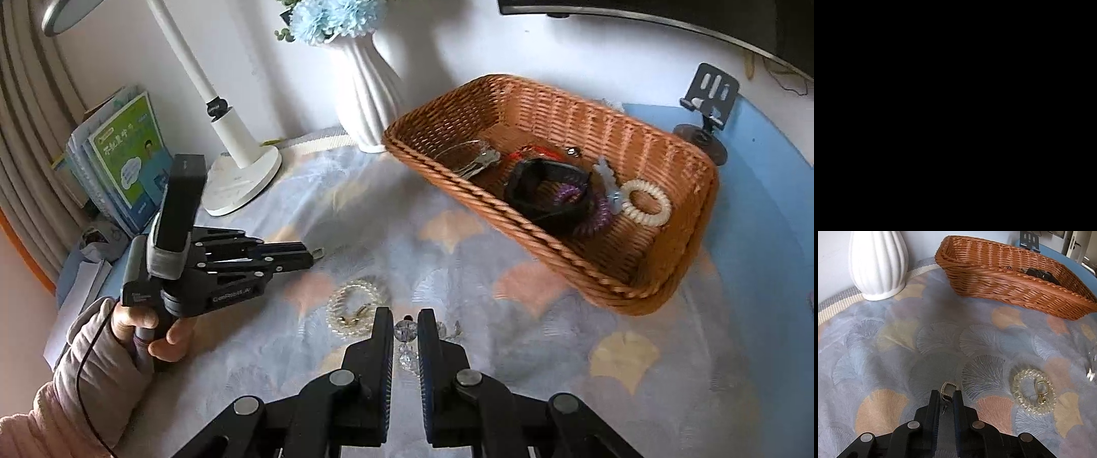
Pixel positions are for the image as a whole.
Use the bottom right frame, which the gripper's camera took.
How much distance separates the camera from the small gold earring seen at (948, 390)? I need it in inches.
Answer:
5.2 in
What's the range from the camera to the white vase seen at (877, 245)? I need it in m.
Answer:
0.146 m
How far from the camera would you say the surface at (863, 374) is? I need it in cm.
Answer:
13.2 cm
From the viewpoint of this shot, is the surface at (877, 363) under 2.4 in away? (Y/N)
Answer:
N
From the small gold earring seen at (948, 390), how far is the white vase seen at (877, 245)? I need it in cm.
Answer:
19.0 cm
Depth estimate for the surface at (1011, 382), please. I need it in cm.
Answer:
14.4 cm
